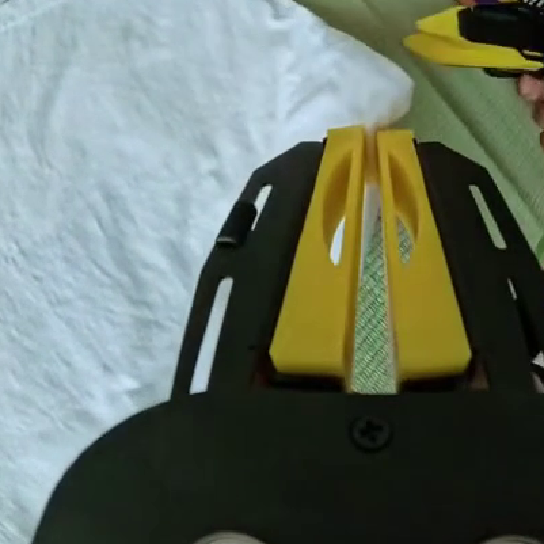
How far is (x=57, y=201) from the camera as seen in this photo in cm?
23.3

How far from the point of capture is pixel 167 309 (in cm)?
24.5

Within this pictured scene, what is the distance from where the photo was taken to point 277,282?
0.271ft

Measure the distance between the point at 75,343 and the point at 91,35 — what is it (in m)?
0.214

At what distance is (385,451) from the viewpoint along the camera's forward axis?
0.053 meters

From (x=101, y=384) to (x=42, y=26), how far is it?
252mm

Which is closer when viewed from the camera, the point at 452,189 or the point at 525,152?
the point at 452,189

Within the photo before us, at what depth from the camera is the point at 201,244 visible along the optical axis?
0.258m

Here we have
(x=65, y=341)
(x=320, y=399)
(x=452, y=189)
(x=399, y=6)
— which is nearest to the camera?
(x=320, y=399)

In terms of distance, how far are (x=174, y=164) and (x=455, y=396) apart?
0.240 metres

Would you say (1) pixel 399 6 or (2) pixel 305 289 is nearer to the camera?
(2) pixel 305 289

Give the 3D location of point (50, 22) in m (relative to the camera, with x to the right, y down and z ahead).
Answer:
(-0.185, -0.170, 0.236)

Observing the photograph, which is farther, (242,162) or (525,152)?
(525,152)

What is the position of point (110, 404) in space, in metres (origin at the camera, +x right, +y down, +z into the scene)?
(-0.097, 0.083, 0.225)

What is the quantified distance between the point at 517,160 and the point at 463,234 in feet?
1.377

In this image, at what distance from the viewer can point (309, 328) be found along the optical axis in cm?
7.6

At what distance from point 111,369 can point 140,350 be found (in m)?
0.021

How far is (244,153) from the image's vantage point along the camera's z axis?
271mm

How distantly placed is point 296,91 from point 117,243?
177mm

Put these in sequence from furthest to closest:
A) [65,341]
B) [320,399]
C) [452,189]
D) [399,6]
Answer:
[399,6]
[65,341]
[452,189]
[320,399]

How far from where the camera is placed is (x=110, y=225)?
0.242 meters

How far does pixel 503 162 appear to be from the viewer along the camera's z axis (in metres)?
0.382

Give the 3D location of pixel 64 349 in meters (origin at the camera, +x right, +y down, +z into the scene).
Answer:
(-0.124, 0.052, 0.221)
